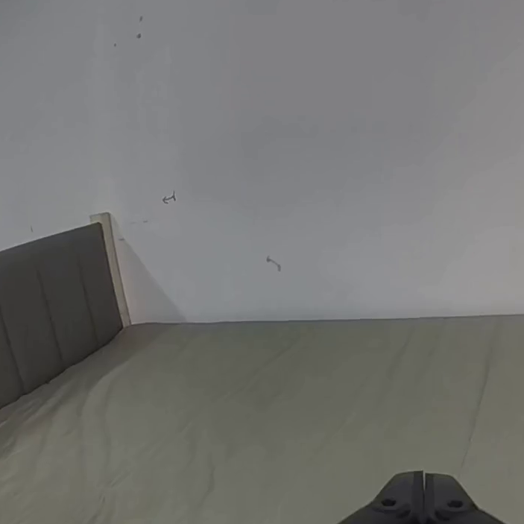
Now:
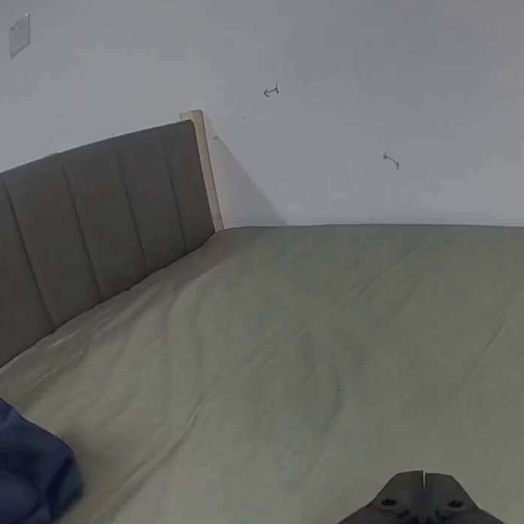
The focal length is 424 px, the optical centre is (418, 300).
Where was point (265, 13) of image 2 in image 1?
[163, 124]
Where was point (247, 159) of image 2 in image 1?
[149, 259]
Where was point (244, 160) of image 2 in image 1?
[146, 261]
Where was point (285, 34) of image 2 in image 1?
[180, 146]
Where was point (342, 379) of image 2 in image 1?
[216, 465]
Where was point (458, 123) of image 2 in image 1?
[329, 228]
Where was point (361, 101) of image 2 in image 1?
[246, 209]
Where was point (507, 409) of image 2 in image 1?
[339, 486]
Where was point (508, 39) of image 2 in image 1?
[371, 150]
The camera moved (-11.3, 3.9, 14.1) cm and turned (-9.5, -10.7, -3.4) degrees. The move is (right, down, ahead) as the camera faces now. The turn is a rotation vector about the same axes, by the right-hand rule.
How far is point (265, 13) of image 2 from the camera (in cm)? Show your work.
Match in image 1: (163, 124)
Lens distortion: too large to triangulate
Estimated depth ~ 94.8 cm
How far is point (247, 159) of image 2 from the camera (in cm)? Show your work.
Match in image 1: (149, 259)
Lens distortion: too large to triangulate
Estimated depth ~ 116.4 cm
